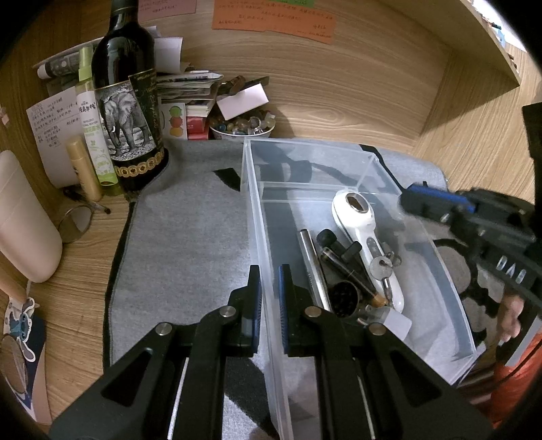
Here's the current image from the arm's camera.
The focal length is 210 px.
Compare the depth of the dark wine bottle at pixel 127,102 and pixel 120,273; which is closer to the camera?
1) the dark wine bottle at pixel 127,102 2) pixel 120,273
1
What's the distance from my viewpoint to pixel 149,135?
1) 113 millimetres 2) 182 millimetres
2
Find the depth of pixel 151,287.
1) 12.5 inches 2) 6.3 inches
2
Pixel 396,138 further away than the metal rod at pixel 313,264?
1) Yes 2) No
1
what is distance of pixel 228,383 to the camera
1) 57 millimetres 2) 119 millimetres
2
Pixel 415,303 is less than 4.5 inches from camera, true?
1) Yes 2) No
2
